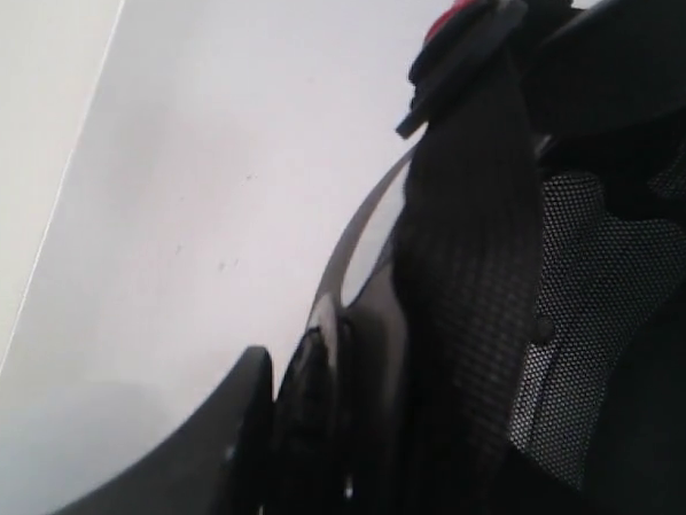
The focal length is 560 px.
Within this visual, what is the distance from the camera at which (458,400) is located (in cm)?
7.5

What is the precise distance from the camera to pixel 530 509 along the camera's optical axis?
66 mm

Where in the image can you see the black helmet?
(593, 306)

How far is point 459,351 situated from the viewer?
7.0 cm

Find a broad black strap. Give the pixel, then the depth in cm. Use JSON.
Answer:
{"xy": [466, 248], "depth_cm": 7.1}

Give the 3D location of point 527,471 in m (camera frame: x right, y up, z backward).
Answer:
(0.024, -0.028, -0.076)

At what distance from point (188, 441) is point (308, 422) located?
0.017 m

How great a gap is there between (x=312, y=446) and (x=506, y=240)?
0.133 feet

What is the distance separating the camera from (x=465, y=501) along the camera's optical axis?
2.69 inches

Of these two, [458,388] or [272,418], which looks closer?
[458,388]

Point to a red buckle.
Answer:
[441, 23]

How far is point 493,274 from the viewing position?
0.229 ft

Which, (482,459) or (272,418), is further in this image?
(272,418)

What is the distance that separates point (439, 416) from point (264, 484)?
0.117 ft

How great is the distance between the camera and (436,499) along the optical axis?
7.7 centimetres

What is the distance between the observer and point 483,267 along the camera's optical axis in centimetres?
7.0

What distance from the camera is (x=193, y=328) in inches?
31.59

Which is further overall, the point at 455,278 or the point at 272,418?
the point at 272,418

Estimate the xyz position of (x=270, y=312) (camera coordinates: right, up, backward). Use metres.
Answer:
(-0.098, -0.074, -0.764)

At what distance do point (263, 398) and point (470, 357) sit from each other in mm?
42
